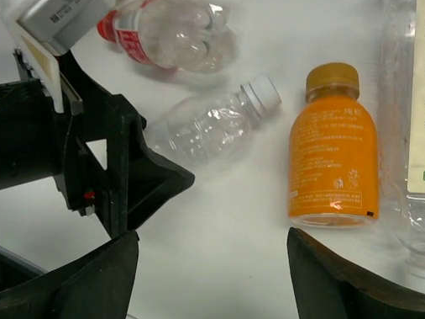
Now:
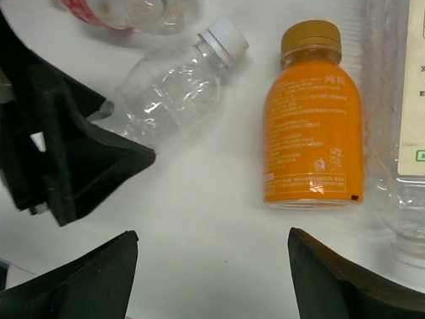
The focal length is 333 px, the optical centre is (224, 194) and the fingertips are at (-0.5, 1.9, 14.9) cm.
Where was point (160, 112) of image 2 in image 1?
[199, 142]
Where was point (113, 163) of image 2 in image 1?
[160, 184]
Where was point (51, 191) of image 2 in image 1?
[111, 204]
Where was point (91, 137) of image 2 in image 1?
[149, 158]
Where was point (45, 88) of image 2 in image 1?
[121, 114]
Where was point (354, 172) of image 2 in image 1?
[370, 191]
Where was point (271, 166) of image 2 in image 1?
[296, 184]
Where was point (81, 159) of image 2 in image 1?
[134, 178]
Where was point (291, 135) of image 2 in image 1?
[314, 158]
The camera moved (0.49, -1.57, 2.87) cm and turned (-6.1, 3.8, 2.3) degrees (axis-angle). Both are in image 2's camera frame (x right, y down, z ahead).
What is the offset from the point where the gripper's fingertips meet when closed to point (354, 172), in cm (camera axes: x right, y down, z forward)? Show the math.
In image 1: (370, 191)
Lens distortion: small
Without the rotation = (370, 191) rotated by (6.1, -3.8, -2.3) degrees = (344, 151)
Disparity in y = 151 - 172 = -21 px
Pixels from centre = 151 - 194 = -43 px
Depth = (focal length * move down - pixels from centre * move ahead) / disparity = (333 * (-1.57) - (-43) * 2.87) / (-21) = (-522.81 - (-123.41)) / (-21) = -399.4 / (-21) = 19.0 cm
Right of the camera = (x - centre x) * depth / focal length = (354 - 224) * 19.0 / 333 = 7.4 cm
Down from the camera = (y - centre y) * depth / focal length = (172 - 194) * 19.0 / 333 = -1.3 cm
Offset = (right, down, depth) - fingertips = (7.4, -1.3, 19.0) - (-0.5, 1.9, 14.9) = (7.9, -3.2, 4.1) cm
Would closing now pinch that exact spot? no
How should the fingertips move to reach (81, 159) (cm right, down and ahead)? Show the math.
In image 1: (134, 178)
Lens distortion: small
Without the rotation = (134, 178) rotated by (6.1, -3.8, -2.3) degrees = (107, 146)
Disparity in x = 107 - 81 = 26 px
Pixels from centre = 107 - 224 = -117 px
Depth = (focal length * move right - pixels from centre * move ahead) / disparity = (333 * 0.49 - (-117) * 2.87) / 26 = (163.17 - (-335.79)) / 26 = 498.96 / 26 = 19.2 cm
Right of the camera = (x - centre x) * depth / focal length = (81 - 224) * 19.2 / 333 = -8.2 cm
Down from the camera = (y - centre y) * depth / focal length = (159 - 194) * 19.2 / 333 = -2.0 cm
Offset = (right, down, depth) - fingertips = (-8.2, -2.0, 19.2) - (-0.5, 1.9, 14.9) = (-7.7, -3.9, 4.3) cm
Would closing now pinch that exact spot? no
